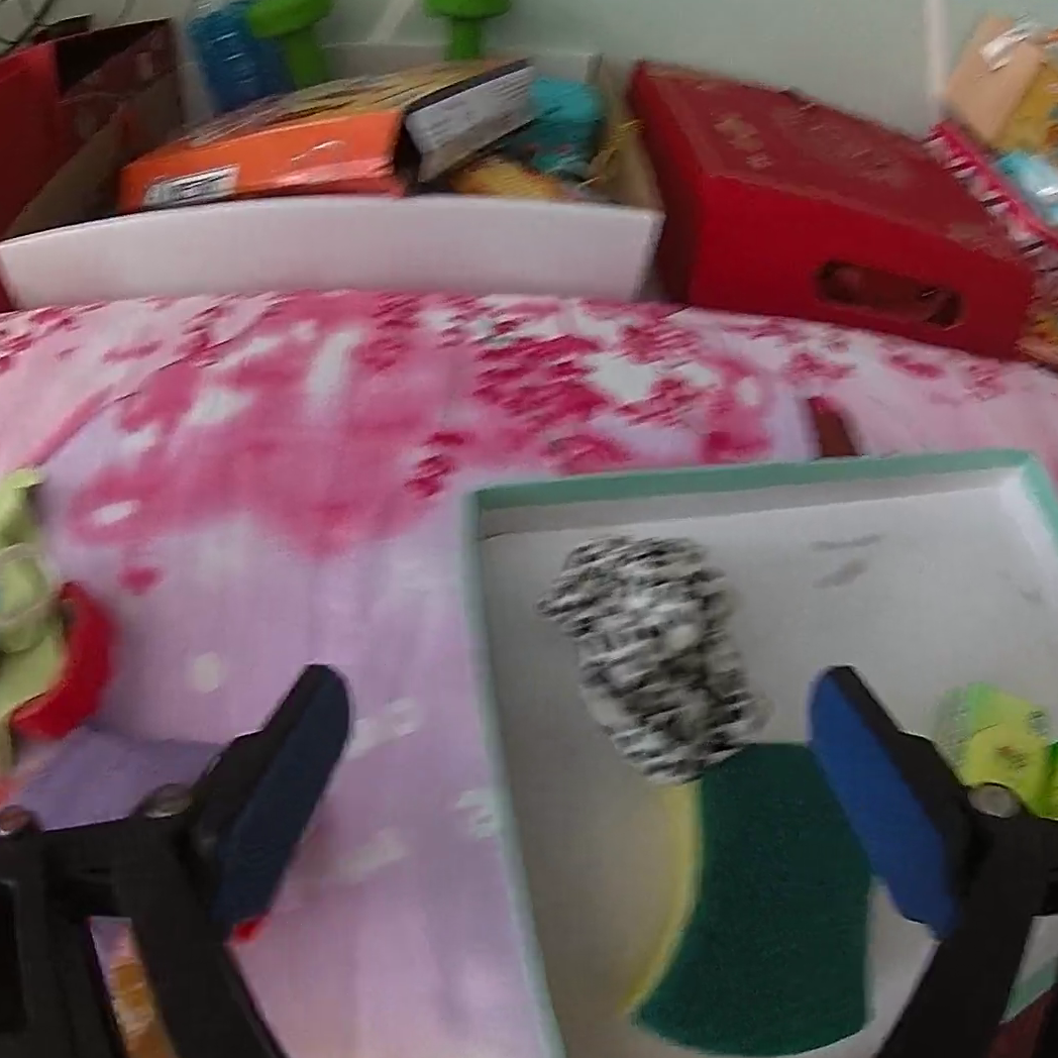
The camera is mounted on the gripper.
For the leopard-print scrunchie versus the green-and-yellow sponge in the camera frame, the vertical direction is up.
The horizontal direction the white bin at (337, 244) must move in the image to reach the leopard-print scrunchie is right.
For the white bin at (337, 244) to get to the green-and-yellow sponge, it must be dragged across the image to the right.
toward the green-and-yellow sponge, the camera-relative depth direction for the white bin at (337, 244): closer
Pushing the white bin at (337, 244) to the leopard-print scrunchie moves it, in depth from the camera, closer
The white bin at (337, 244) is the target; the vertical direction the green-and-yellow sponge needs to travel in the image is up.
